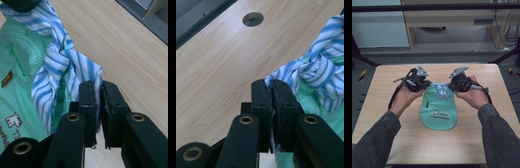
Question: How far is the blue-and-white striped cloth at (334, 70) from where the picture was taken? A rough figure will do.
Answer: Around 116 millimetres.

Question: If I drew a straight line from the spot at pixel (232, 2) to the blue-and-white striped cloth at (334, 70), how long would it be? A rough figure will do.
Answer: Around 1465 millimetres.

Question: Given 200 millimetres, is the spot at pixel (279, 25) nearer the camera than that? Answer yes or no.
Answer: No.

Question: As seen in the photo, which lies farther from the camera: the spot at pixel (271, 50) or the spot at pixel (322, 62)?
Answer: The spot at pixel (271, 50).

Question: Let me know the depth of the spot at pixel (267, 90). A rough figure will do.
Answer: Around 101 millimetres.

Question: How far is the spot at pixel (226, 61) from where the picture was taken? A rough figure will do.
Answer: Around 330 millimetres.

